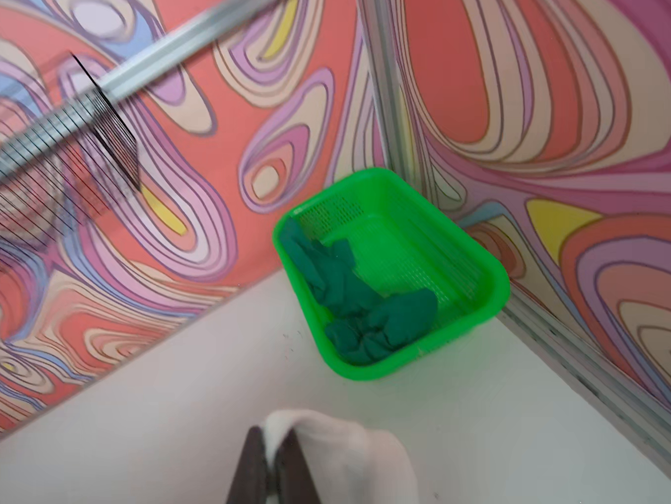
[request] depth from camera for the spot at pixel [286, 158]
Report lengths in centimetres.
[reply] about 64.1 cm
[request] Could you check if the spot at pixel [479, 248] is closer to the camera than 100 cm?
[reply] yes
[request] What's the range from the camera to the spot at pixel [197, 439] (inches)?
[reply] about 21.0 in
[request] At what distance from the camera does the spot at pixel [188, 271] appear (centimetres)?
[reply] about 67.3 cm
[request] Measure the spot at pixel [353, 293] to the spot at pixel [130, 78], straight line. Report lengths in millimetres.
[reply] about 480 mm
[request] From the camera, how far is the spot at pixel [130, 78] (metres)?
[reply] about 0.434 m
